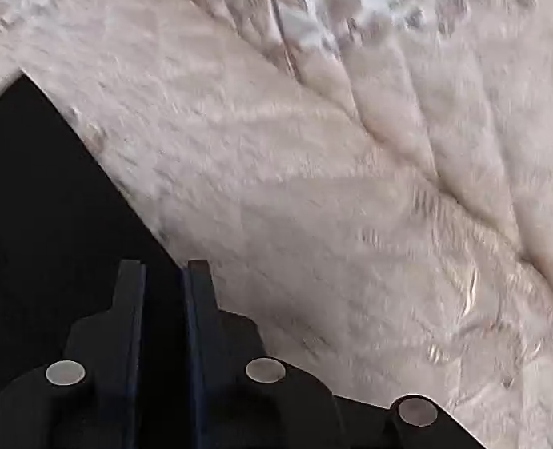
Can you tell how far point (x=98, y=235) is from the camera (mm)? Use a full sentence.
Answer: Point (x=98, y=235) has a depth from the camera of 167 millimeters.
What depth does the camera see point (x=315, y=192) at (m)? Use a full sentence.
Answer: In this image, the depth of point (x=315, y=192) is roughly 0.171 meters.
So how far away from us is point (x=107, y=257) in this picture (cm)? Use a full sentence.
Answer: From where the picture was taken, point (x=107, y=257) is about 16.3 centimeters away.
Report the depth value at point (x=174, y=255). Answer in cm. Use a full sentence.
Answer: Point (x=174, y=255) lies at roughly 16.8 centimeters from the camera.
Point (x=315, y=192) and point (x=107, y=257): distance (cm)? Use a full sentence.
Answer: Going straight from point (x=315, y=192) to point (x=107, y=257) covers 7.5 centimeters.
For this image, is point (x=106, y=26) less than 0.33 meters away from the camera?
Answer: yes
